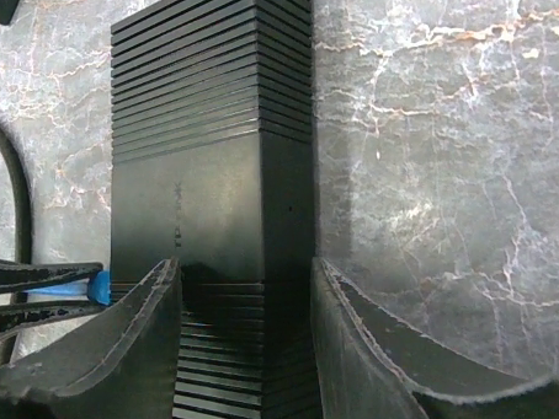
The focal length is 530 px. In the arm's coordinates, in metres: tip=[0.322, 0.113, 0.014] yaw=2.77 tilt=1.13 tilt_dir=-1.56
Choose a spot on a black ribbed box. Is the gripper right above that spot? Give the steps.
Black ribbed box: at (213, 48)
Going straight down, the gripper lands at: (248, 270)
Error right in the picture ≈ -0.004 m
Error up in the picture ≈ 0.064 m
Picture right, in the arm's axes = (cos(yaw), sin(yaw)) = (cos(2.77), sin(2.77)) = (-0.932, 0.363)
Picture up, in the arm's axes = (-sin(yaw), cos(yaw)) = (-0.363, -0.932)
Move = error right * picture right + error up * picture up = -0.004 * (-0.932, 0.363) + 0.064 * (-0.363, -0.932) = (-0.020, -0.061) m
Target = tip + move = (0.322, 0.113) + (-0.020, -0.061) = (0.302, 0.052) m
Distance to move = sqrt((-0.020)^2 + (-0.061)^2) = 0.064 m
Lined up (within 0.02 m)? 0.064 >= 0.02, so no
